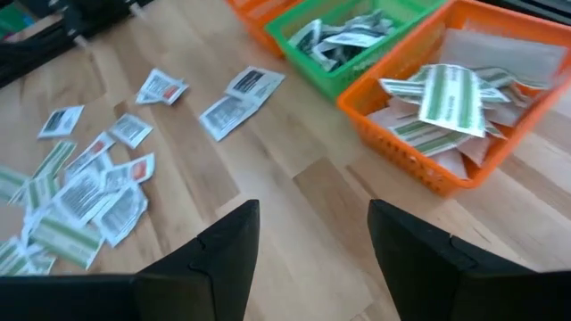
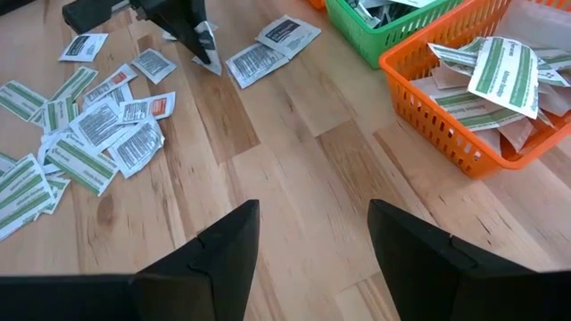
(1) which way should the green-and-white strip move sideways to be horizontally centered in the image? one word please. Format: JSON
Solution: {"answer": "right"}
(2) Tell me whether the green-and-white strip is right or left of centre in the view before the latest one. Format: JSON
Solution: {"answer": "left"}
